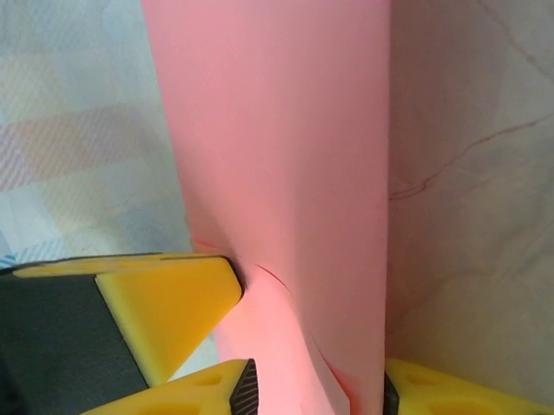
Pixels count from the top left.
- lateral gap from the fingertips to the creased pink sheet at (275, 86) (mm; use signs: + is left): +8
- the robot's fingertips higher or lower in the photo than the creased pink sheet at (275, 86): lower
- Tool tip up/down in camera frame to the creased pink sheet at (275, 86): up
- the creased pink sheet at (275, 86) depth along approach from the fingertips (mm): 23
